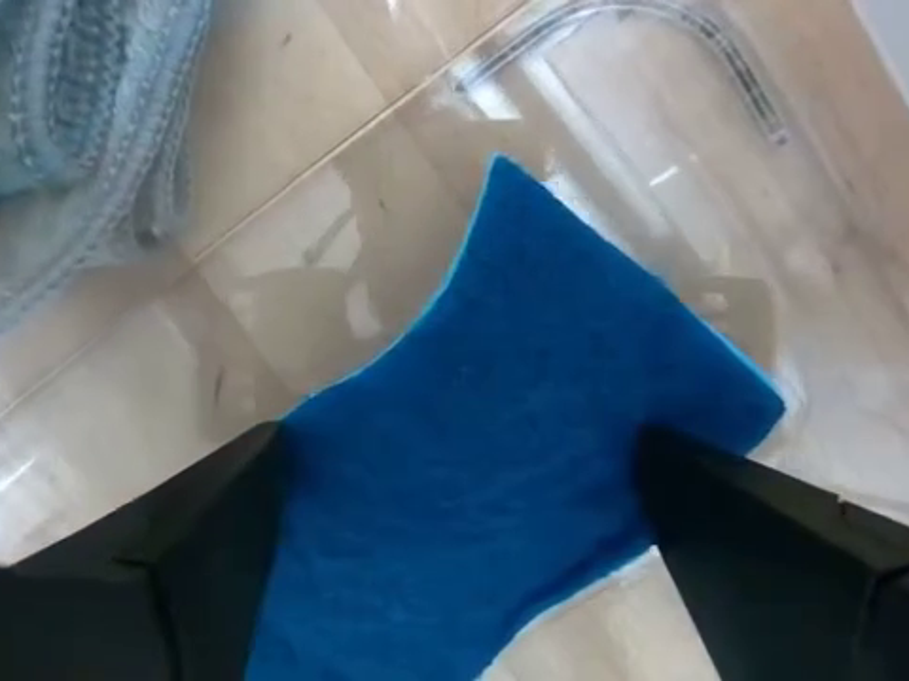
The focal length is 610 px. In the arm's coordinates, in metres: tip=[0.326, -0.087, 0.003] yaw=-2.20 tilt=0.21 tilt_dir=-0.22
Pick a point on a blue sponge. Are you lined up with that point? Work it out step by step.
Blue sponge: at (512, 436)
Going straight down, the gripper lands at: (469, 447)
Offset right in the picture ~ 0.007 m
Offset up in the picture ~ 0.004 m
Picture right, in the arm's axes = (cos(yaw), sin(yaw)) = (cos(-2.20), sin(-2.20)) = (-0.589, -0.808)
Picture up, in the arm's axes = (-sin(yaw), cos(yaw)) = (0.808, -0.589)
Move = offset right * picture right + offset up * picture up = 0.007 * (-0.589, -0.808) + 0.004 * (0.808, -0.589) = (-0.001, -0.008) m
Goal = tip + move = (0.326, -0.087) + (-0.001, -0.008) = (0.325, -0.095) m
Distance to move = sqrt((-0.001)**2 + (-0.008)**2) = 0.008 m
Lined up (within 0.02 m)? 0.008 < 0.02, so yes
